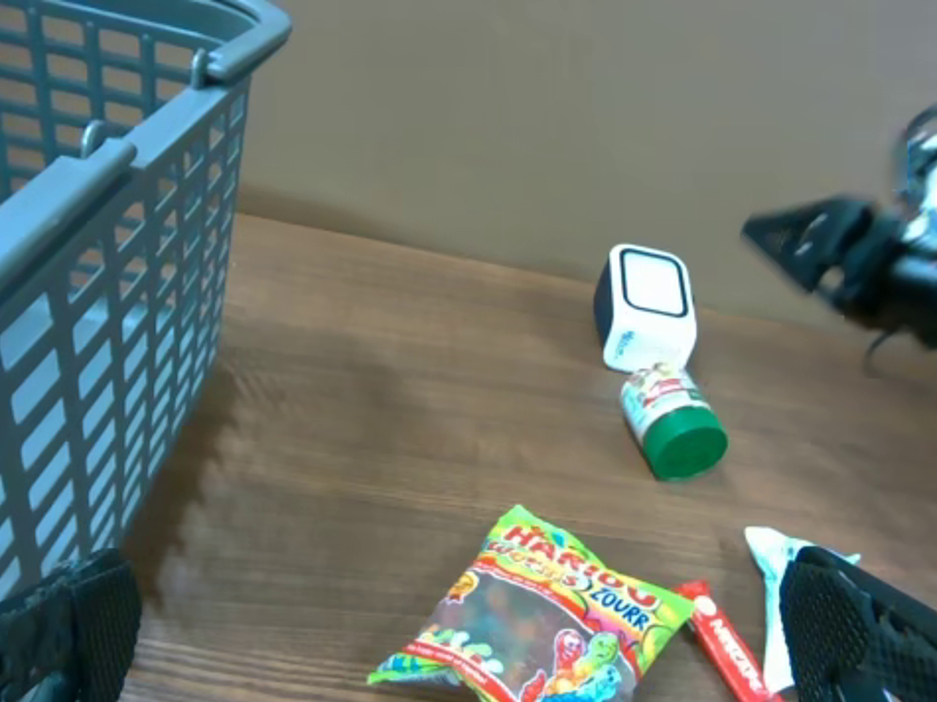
how far sideways is the gummy bag at pixel 547,631 from the tool tip
a. 4.6 centimeters left b. 4.6 centimeters right
-> b. 4.6 centimeters right
how far sideways is the red Nescafe stick from the tool tip
a. 17.0 centimeters right b. 17.0 centimeters left
-> a. 17.0 centimeters right
How far forward is the gummy bag at pixel 547,631, measured from the fingertips along where the gripper points?
a. 26.8 centimeters b. 18.7 centimeters c. 38.5 centimeters d. 55.1 centimeters
-> b. 18.7 centimeters
How much does the wrist need to advance for the fingertips to be even with the red Nescafe stick?
a. 21.9 centimeters b. 43.2 centimeters
-> a. 21.9 centimeters
Estimate the vertical offset, in the end effector's frame, from the end-effector axis to the gummy bag at pixel 547,631.
a. 23.0 centimeters down b. 23.0 centimeters up
-> a. 23.0 centimeters down
